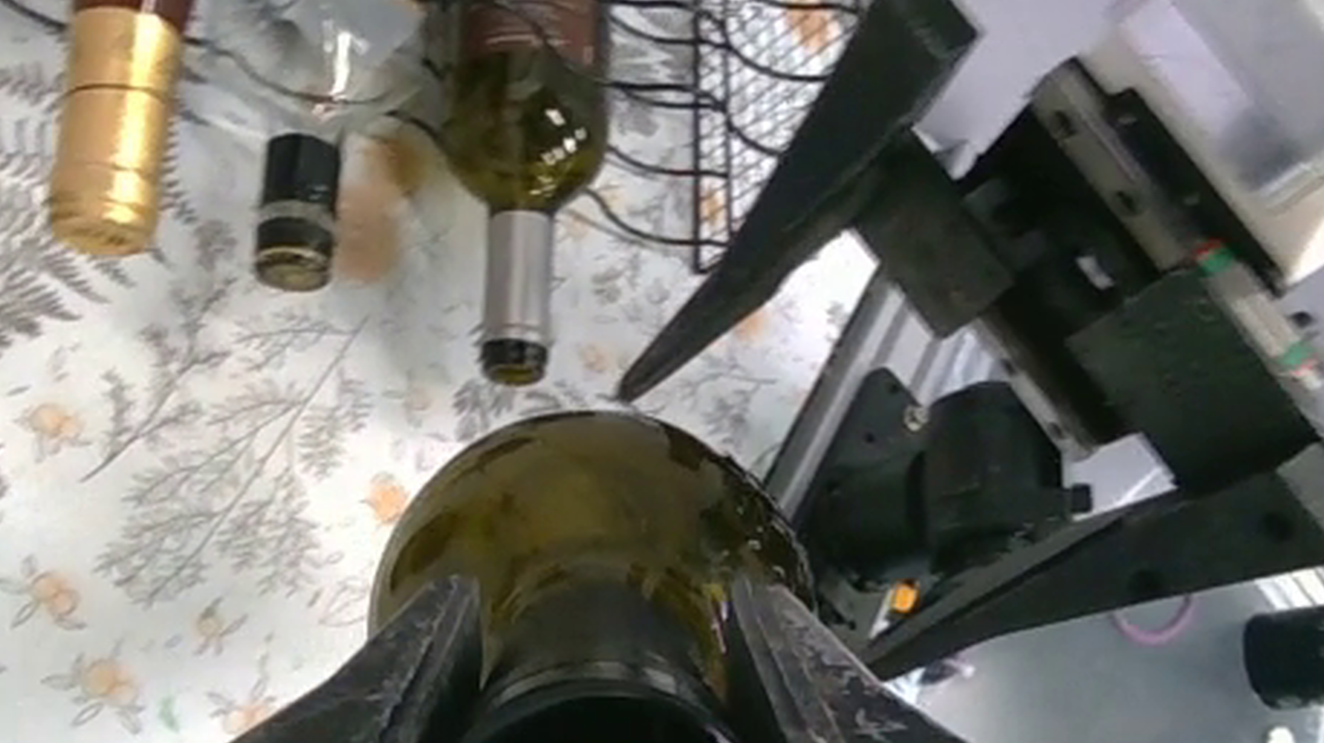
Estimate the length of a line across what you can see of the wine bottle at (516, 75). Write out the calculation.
Physical span ~ 6.5 cm
Edge pixels: (452, 75), (605, 75)
Span in the image = 605 - 452 = 153 px
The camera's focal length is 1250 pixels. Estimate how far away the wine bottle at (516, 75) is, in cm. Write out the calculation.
Depth = focal length * physical span / span in the image = 1250 * 6.5 / 153 = 53.1 cm
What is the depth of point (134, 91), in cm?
33.6
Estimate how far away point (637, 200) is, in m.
0.645
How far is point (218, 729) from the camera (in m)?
0.454
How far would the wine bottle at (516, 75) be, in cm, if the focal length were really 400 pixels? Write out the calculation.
Depth = focal length * physical span / span in the image = 400 * 6.5 / 153 = 17.0 cm
